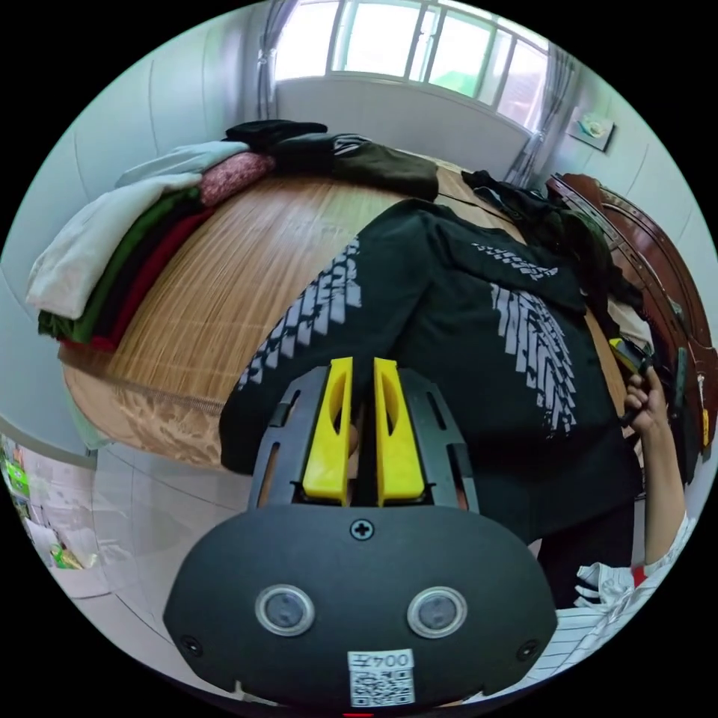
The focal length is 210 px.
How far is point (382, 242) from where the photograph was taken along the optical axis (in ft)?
1.078

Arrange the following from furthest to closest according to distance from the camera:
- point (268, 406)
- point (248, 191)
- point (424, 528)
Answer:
point (248, 191) → point (268, 406) → point (424, 528)

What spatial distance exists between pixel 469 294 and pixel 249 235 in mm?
412

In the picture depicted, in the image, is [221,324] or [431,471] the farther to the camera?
[221,324]

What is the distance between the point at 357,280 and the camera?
0.286 m

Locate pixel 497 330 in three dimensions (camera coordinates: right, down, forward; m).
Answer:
(0.204, -0.053, 0.282)

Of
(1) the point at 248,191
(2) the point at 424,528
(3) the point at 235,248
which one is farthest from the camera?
(1) the point at 248,191

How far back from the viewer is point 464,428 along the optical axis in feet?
0.687

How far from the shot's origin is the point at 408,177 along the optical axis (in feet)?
1.517

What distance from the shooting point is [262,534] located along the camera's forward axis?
1.66 inches

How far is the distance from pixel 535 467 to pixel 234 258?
567 mm

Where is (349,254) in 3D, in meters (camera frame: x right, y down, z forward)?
(-0.022, -0.176, 0.313)

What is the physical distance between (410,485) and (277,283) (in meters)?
0.301

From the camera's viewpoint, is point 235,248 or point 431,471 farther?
point 235,248

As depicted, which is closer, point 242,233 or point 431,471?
point 431,471

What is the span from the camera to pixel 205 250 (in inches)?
11.96

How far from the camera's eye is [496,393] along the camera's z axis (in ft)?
0.767

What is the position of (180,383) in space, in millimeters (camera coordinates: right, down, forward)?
(-219, 22, 198)

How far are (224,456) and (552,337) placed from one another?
1.786 ft

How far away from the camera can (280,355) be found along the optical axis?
0.219 m

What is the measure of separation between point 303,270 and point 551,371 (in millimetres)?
420

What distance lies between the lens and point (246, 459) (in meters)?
0.202

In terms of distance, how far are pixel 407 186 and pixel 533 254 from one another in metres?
0.421
